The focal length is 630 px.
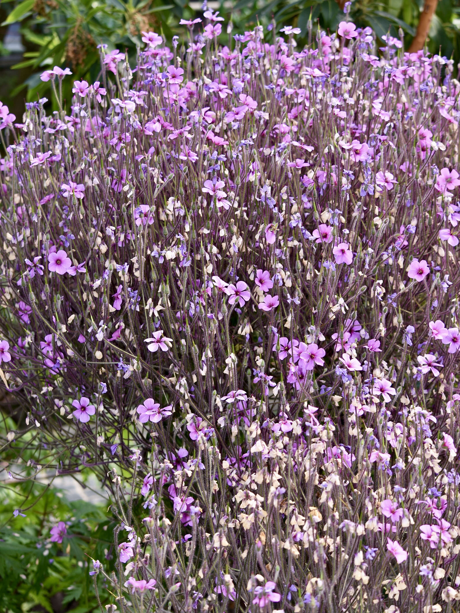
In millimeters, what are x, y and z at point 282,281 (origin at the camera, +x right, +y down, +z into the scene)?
(162, -79, 1947)

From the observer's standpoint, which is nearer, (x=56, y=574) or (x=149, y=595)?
(x=149, y=595)

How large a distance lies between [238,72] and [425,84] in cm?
78

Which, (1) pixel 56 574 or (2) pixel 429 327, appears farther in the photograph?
(1) pixel 56 574

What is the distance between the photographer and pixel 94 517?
3.41 meters

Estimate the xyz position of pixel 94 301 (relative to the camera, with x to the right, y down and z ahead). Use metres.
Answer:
(-0.45, -0.02, 2.08)

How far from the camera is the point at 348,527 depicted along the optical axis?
1430 mm

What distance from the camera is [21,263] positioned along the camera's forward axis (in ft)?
6.94

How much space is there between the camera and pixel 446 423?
1969 millimetres

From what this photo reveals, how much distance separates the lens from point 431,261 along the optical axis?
219 cm

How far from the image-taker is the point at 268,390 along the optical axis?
2.07 metres

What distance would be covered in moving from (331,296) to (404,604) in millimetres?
859

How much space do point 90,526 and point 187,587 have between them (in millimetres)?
2359

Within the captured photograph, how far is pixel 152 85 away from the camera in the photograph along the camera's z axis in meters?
2.64

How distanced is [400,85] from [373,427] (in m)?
1.45

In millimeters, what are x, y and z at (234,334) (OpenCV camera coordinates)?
(16, 97, 2201)

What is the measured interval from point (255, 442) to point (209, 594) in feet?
1.45

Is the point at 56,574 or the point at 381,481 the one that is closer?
the point at 381,481

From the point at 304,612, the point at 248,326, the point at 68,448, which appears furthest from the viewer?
the point at 68,448

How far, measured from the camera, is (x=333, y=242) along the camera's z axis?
6.52 feet

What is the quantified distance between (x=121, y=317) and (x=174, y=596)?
86 centimetres

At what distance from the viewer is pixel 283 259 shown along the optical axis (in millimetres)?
2076

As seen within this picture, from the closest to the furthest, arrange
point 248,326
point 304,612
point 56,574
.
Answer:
point 304,612 → point 248,326 → point 56,574
